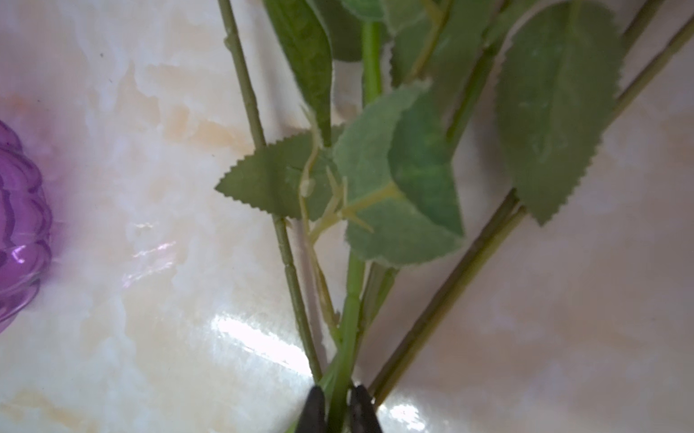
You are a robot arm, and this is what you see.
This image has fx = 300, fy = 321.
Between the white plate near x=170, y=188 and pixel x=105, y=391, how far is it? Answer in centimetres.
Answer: not in this picture
